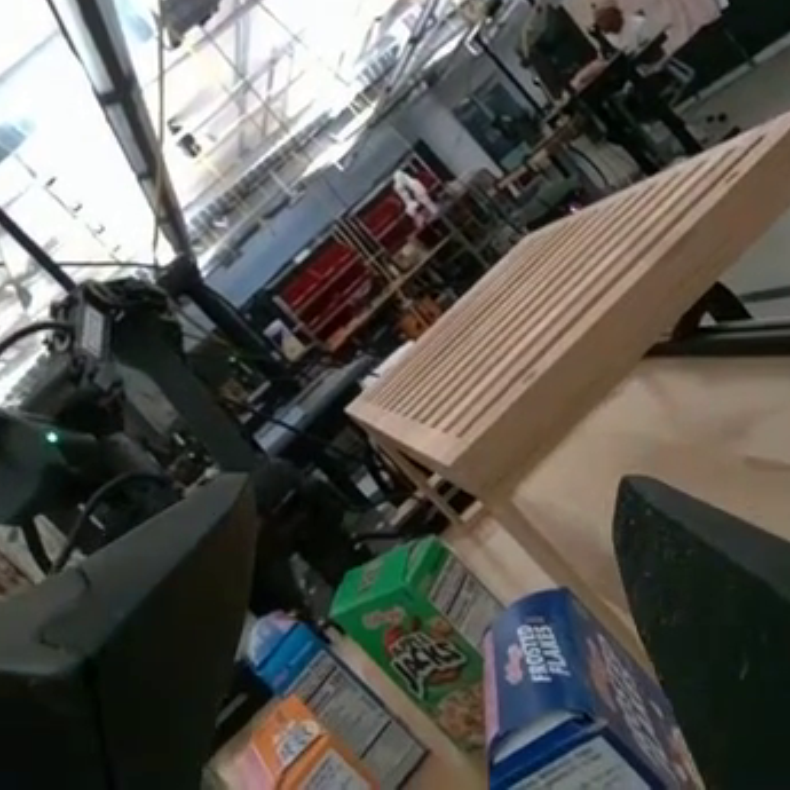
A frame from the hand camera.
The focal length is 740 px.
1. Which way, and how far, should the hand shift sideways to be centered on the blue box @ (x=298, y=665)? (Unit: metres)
From here, 0.056 m left.
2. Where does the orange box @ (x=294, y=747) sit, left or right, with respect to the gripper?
Pretty sure it's left.
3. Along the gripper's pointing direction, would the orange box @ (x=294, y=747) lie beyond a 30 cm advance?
No.
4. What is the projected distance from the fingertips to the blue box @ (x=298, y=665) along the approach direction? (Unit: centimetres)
The blue box @ (x=298, y=665): 26.8 cm.
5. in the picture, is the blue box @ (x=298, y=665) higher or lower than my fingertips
In the picture, the blue box @ (x=298, y=665) appears lower than the fingertips.
